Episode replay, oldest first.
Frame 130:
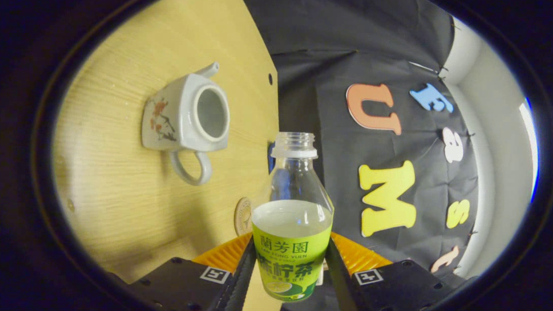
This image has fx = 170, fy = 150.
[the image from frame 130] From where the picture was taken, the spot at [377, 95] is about 71.5 cm away.
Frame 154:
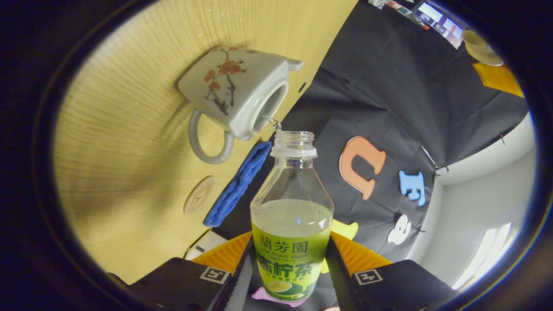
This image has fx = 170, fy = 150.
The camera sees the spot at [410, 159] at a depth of 91.7 cm.
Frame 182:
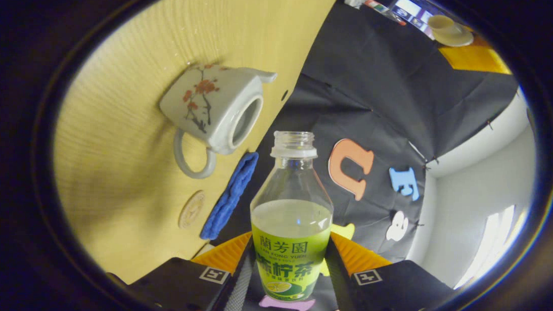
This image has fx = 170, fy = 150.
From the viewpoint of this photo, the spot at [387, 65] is 53.4 cm away.
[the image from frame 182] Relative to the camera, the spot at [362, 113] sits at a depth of 97.1 cm.
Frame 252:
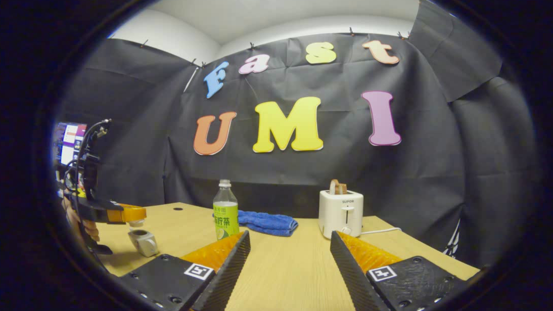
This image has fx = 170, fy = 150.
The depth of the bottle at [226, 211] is 33.2 cm.
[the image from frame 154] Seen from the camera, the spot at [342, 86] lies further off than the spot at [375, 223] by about 16.3 cm.
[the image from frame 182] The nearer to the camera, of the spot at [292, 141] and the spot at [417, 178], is the spot at [292, 141].
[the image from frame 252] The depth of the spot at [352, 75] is 69.8 cm.
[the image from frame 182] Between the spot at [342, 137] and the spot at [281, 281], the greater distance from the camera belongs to the spot at [342, 137].
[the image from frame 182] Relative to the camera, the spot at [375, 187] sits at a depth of 84.3 cm.
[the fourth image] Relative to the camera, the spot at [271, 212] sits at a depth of 75.0 cm.
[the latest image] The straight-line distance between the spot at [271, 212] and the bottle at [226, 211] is 46.1 cm.
